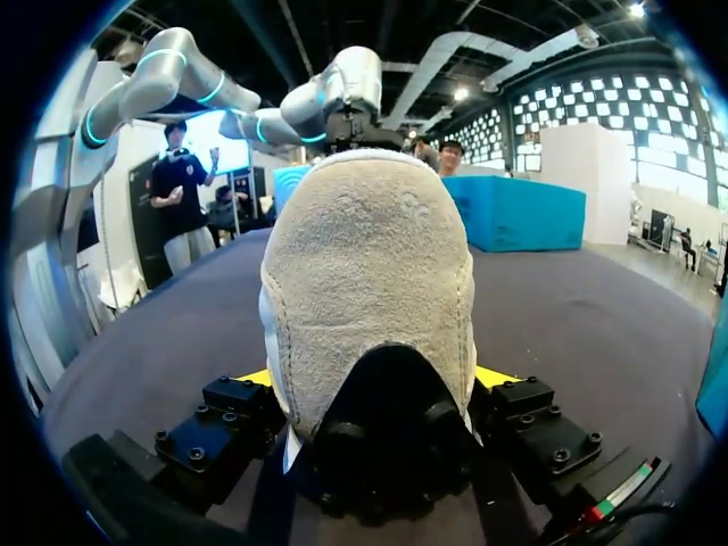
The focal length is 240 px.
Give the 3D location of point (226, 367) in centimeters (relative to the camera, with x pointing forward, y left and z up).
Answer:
(14.8, 11.8, -6.8)

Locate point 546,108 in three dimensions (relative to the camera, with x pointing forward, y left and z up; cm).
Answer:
(351.5, -394.5, 404.6)

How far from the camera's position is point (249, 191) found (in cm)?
376.4

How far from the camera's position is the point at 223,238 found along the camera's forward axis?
3.105m

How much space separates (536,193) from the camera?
36.1 cm

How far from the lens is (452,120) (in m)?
6.065

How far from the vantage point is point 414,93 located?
4.672 meters

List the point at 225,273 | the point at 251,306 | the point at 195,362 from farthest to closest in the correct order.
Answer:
the point at 225,273 > the point at 251,306 > the point at 195,362

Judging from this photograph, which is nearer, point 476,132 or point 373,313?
point 373,313

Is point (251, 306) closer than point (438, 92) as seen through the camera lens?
Yes

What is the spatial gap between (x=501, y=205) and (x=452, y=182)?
168 mm

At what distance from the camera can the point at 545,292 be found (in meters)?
0.241

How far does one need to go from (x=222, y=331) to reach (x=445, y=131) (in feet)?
26.651

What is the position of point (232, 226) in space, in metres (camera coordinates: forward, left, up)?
(2.822, 2.046, 0.729)

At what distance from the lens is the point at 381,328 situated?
6.2 centimetres

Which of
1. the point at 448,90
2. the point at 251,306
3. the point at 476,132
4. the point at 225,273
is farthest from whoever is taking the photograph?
the point at 476,132

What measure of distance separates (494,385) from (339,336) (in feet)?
0.216

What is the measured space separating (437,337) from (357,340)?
0.023 metres

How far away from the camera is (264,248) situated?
0.528 metres

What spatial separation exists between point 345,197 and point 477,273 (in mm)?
286

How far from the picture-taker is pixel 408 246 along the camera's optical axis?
0.064 m

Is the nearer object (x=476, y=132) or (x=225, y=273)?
(x=225, y=273)

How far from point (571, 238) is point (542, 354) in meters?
0.439
